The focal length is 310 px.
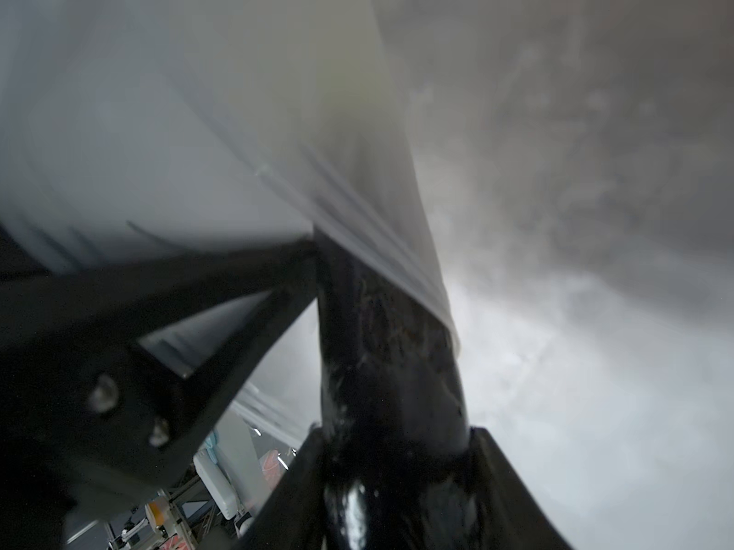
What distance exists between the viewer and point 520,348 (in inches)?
5.72

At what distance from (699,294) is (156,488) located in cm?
17.5

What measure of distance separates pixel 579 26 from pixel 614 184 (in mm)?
51

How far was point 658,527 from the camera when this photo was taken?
12.6cm

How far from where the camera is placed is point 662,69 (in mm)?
86

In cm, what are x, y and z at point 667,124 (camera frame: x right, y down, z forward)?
(9.4, -4.4, 8.8)

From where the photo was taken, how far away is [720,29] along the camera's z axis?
0.250 feet

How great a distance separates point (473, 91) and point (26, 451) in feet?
0.54

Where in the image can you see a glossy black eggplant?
[388, 342]

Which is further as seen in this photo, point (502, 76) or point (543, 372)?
point (543, 372)

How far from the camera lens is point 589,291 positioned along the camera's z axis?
0.12 m

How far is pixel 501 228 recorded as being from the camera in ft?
0.44

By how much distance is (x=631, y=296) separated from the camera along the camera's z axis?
0.355 ft

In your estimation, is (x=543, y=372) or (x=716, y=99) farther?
(x=543, y=372)

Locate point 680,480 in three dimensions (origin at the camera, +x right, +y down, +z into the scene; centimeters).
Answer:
(12.7, 7.8, 11.5)

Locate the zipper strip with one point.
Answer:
(367,223)

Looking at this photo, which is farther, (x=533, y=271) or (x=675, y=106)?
(x=533, y=271)

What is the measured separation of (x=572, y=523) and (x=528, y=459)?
3.6 cm

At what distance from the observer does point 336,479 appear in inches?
2.83
